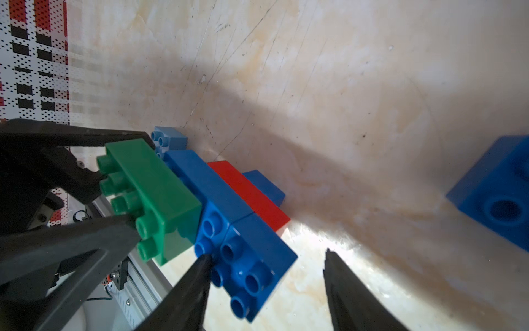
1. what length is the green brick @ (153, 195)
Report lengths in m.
roughly 0.069 m
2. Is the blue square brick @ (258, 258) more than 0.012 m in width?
yes
